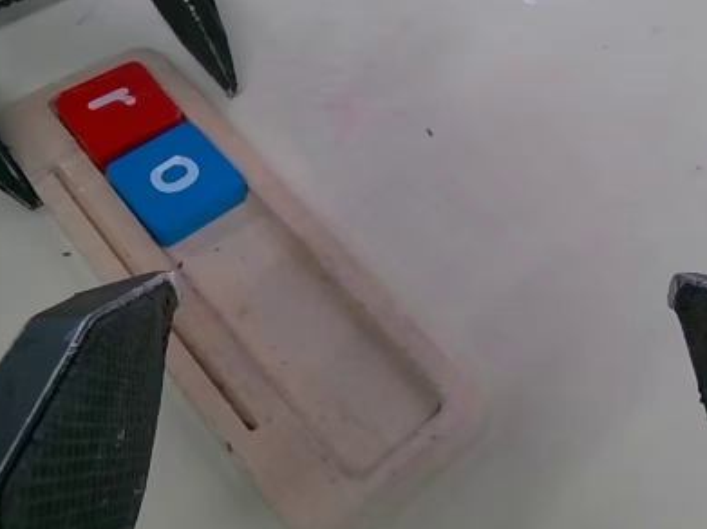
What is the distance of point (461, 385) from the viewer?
0.195 metres

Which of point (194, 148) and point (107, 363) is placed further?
point (194, 148)

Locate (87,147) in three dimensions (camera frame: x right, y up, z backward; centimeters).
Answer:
(-8.4, 3.7, -22.6)

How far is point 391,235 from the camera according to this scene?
0.222 meters

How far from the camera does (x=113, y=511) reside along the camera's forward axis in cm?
7.8

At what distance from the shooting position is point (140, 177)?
221 millimetres

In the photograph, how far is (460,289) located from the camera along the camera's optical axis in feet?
0.695

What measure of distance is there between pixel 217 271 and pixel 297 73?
0.086m

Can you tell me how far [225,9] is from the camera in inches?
10.47

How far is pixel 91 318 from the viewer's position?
7.7 centimetres

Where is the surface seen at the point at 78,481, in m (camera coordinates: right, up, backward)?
(-0.027, -0.021, -0.069)

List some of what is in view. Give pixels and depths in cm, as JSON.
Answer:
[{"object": "tray", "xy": [340, 385], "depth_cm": 19.3}]

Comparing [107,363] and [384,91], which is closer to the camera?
[107,363]

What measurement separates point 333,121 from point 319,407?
103 mm

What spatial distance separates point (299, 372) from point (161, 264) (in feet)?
0.173

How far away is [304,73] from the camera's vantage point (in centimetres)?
25.6

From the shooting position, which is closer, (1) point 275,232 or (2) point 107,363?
(2) point 107,363

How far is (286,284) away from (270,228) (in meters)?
0.021
